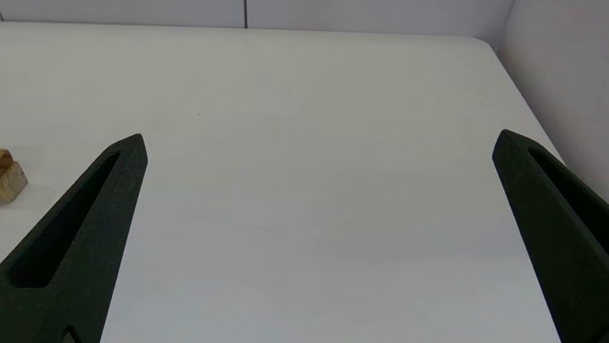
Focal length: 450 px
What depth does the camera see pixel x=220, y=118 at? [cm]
It's 50.7 cm away.
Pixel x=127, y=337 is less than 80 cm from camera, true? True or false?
true
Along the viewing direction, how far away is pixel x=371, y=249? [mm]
Approximately 379 mm.
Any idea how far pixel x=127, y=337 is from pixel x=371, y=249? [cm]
It comes to 19.9 cm.
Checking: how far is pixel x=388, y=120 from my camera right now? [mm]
518 mm, roughly.
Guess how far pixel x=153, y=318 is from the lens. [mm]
Its depth is about 322 mm.
